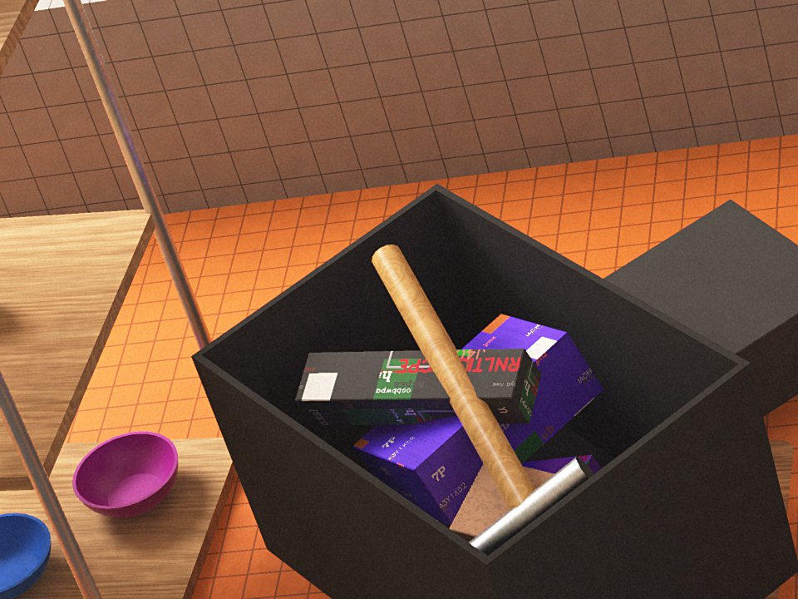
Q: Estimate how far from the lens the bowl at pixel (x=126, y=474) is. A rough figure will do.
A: Approximately 264 cm
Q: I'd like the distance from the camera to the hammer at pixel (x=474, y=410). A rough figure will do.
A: Approximately 232 cm
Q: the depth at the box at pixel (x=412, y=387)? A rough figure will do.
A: Approximately 236 cm
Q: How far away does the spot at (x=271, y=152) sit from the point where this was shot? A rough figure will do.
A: Approximately 289 cm
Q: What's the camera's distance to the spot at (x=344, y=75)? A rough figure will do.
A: Approximately 282 cm
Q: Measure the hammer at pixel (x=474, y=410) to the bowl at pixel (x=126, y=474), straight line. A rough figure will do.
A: Approximately 44 cm
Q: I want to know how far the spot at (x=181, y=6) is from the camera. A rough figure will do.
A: Approximately 279 cm
